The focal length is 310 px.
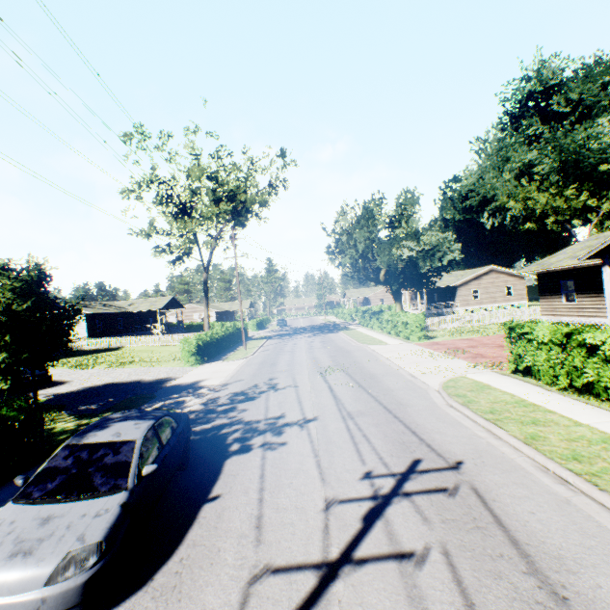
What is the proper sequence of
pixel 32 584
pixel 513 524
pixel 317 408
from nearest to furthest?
pixel 32 584, pixel 513 524, pixel 317 408

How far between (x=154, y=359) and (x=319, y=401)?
70.8ft

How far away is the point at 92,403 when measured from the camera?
1422 centimetres

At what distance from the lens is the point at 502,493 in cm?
541

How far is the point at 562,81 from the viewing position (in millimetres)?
45160

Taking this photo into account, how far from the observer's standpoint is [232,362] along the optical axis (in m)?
22.6

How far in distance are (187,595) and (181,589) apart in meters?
0.15

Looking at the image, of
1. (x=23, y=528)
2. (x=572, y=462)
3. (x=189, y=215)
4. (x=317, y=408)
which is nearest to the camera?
(x=23, y=528)

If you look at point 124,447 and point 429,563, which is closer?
point 429,563

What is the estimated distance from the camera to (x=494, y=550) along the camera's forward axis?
4.25 meters

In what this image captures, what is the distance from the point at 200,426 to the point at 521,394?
10.5 metres

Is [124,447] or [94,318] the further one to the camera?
[94,318]

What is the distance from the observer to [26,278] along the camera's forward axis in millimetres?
11149

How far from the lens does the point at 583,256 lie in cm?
1326

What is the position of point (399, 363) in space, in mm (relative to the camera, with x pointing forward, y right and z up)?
(16514, 5058, -3183)

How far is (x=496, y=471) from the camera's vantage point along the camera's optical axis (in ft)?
19.9

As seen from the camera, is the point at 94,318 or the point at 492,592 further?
the point at 94,318

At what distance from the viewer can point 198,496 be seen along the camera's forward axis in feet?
20.6

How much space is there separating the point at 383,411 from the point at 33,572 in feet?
28.0

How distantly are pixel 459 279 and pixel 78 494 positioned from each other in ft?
162

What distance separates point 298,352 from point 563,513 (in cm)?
2047

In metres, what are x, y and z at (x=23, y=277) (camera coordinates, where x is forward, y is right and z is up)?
(11.09, -10.11, 0.98)

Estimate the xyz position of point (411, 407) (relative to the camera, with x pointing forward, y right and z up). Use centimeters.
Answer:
(1005, 349, -335)
